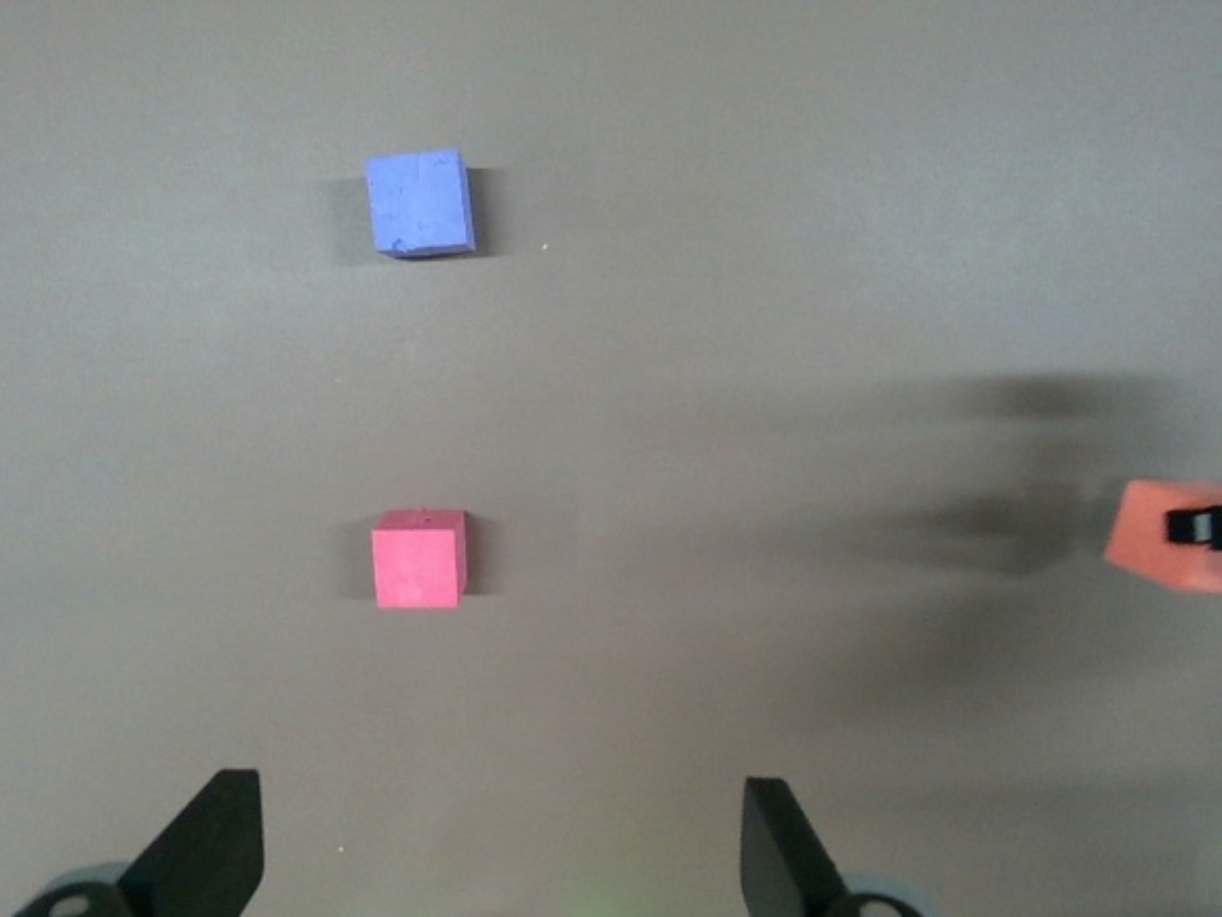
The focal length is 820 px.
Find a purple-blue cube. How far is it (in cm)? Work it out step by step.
Position in the image: (422, 205)
Endpoints: (415, 152), (426, 255)
Apparent span = √((426 - 415)² + (255 - 152)²) = 104 px
Actual span ≈ 6.4 cm
Distance from the camera = focal length · actual span / apparent span = 820 · 6.4 / 104 = 50.5 cm
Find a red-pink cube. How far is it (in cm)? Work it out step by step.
Position in the image: (422, 557)
Endpoints: (373, 559), (466, 559)
Apparent span = 466 - 373 = 93 px
Actual span ≈ 6.7 cm
Distance from the camera = focal length · actual span / apparent span = 820 · 6.7 / 93 = 59.1 cm
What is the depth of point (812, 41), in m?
0.561
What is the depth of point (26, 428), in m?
0.627
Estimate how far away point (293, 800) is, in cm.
70.0
